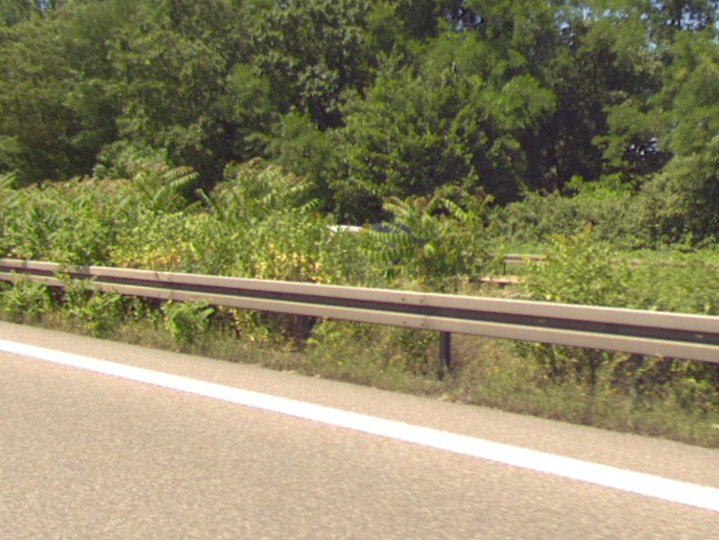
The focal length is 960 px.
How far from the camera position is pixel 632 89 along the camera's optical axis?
49.0m

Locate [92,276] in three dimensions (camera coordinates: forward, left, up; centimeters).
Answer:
(1235, 324, -6)

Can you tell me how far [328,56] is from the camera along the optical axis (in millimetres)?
51749

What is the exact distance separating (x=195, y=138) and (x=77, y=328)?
4153 centimetres

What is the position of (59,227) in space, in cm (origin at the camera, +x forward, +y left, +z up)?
(1386, 411, 60)

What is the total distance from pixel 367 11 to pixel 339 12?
1648 millimetres

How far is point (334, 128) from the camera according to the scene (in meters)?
51.2

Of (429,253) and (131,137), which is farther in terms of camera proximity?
(131,137)

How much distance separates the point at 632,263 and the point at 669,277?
1.10ft

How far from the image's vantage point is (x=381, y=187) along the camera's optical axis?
42917mm

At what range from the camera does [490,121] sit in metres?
43.3

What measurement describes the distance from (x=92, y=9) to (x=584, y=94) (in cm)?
3571

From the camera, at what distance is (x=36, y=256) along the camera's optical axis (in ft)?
45.7

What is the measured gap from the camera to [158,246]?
1202cm

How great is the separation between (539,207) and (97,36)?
3768 cm

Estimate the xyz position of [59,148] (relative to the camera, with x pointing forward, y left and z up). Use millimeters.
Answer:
(68236, 20301, 8226)

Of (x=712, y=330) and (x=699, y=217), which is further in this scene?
(x=699, y=217)

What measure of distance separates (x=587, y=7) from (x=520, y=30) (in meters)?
3.33

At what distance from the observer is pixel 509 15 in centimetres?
4477

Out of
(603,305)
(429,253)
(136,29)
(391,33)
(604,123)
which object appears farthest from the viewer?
(136,29)

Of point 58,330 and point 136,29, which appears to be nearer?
point 58,330

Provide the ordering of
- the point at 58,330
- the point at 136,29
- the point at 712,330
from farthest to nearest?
the point at 136,29 > the point at 58,330 > the point at 712,330

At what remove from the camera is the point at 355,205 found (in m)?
45.7
